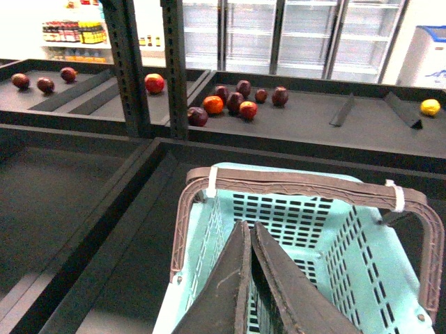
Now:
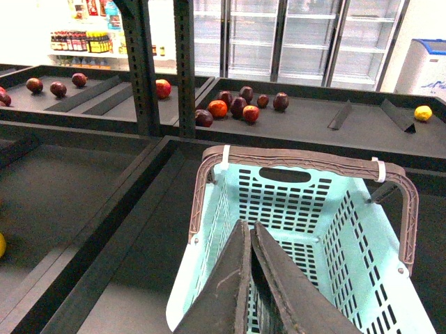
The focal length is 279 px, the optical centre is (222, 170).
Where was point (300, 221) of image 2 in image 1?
[301, 236]
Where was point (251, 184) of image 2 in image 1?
[247, 197]
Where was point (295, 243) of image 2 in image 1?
[295, 259]
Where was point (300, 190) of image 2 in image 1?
[301, 203]
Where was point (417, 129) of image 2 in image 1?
[424, 124]
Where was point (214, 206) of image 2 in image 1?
[204, 228]
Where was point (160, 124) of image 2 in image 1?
[151, 124]
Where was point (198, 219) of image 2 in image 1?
[182, 254]
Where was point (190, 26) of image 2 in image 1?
[179, 19]
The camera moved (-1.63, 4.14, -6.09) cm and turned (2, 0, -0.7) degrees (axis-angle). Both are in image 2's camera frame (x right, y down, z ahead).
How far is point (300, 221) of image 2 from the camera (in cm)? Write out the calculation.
In image 1: (301, 236)
Lens distortion: small
Without the rotation = (301, 236) rotated by (-2, 0, 0.7) degrees = (301, 247)
Shift in y = 247 − 221 = 26 px
Pixels from centre = 247 − 170 = 77 px
Depth = (focal length × move down − pixels from centre × move ahead) / shift = (279 × 4.14 − 77 × (-6.09)) / 26 = (1155.06 − (-468.93)) / 26 = 1623.99 / 26 = 62.5 cm
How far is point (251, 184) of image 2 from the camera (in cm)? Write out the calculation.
In image 1: (247, 197)
Lens distortion: small
Without the rotation = (247, 197) rotated by (-2, 0, 0.7) degrees = (247, 207)
Shift in y = 207 − 184 = 23 px
Pixels from centre = 207 − 170 = 37 px
Depth = (focal length × move down − pixels from centre × move ahead) / shift = (279 × 4.14 − 37 × (-6.09)) / 23 = (1155.06 − (-225.33)) / 23 = 1380.39 / 23 = 60.0 cm
